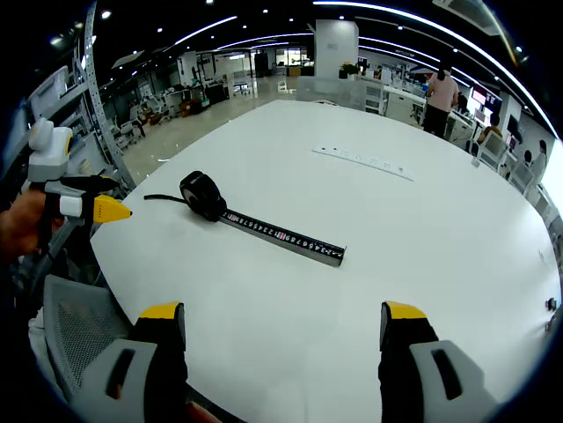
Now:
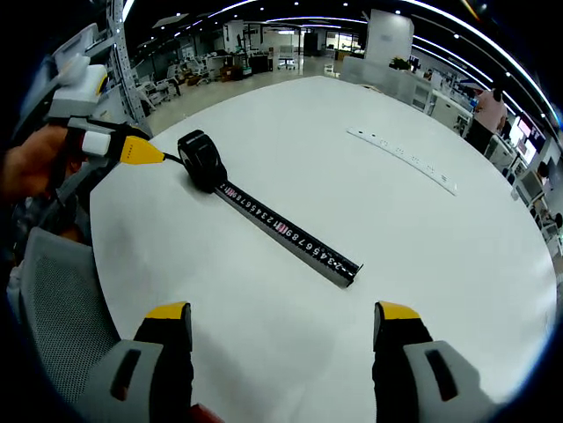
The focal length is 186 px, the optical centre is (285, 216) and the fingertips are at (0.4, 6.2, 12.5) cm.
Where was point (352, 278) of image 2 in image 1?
[341, 258]
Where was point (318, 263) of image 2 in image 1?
[315, 253]
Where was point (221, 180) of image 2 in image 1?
[223, 209]
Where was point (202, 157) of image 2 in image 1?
[207, 193]
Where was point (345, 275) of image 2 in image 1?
[336, 257]
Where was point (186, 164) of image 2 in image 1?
[191, 201]
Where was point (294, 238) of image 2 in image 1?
[292, 240]
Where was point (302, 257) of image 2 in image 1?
[300, 252]
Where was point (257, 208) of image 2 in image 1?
[258, 225]
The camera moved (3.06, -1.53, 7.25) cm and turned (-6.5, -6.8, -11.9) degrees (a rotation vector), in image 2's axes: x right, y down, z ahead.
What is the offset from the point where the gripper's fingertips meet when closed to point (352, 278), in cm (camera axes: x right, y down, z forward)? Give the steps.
In image 1: (341, 258)
Lens distortion: too large to triangulate
Estimated depth: about 18.3 cm
Right of the camera: about 7.2 cm
Down from the camera: about 6.7 cm
Offset = (right, down, depth) - fingertips = (7.2, 6.7, 18.3) - (0.4, 6.2, 12.5) = (6.8, 0.5, 5.8) cm
Is that point where the fingertips would close? no
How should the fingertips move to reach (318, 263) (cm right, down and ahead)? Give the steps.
In image 1: (315, 253)
Lens distortion: small
With the camera's turn undone = (315, 253) rotated by (6.5, 6.8, 11.9) degrees = (331, 240)
Disparity in y = 240 - 263 = -23 px
Pixels from centre = 240 - 216 = 24 px
Depth = (focal length * move down - pixels from centre * move ahead) / disparity = (186 * (-1.53) - 24 * 7.25) / (-23) = (-284.58 - 174) / (-23) = -458.58 / (-23) = 19.9 cm
Right of the camera: about 3.7 cm
Down from the camera: about 5.1 cm
Offset = (right, down, depth) - fingertips = (3.7, 5.1, 19.9) - (0.4, 6.2, 12.5) = (3.3, -1.1, 7.4) cm
Is that point where the fingertips would close? no
